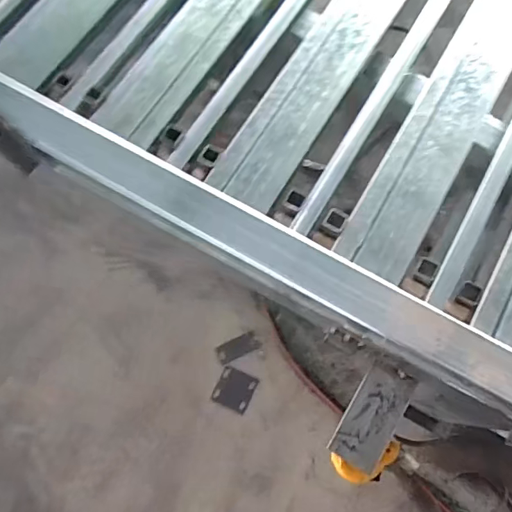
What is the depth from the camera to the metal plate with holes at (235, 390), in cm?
127.7
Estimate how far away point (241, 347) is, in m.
1.295
